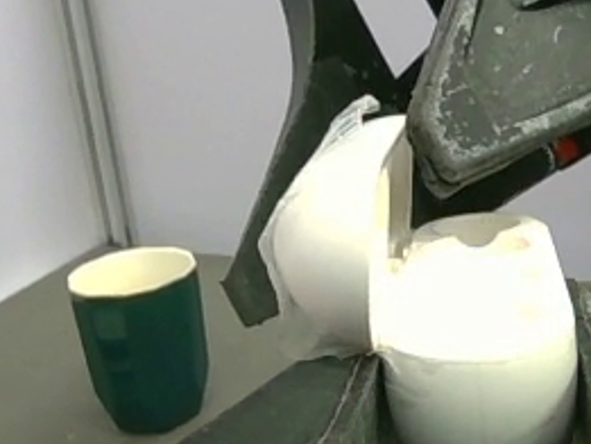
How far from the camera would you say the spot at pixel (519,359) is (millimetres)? Depth: 95 mm.
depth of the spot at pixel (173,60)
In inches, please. About 38.6 in from the camera.
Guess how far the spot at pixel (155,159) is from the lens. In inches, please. I'd say 40.8 in.
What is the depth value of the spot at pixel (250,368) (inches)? Around 28.4 in.
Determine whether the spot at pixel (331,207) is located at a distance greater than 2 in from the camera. yes
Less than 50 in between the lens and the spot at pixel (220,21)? yes
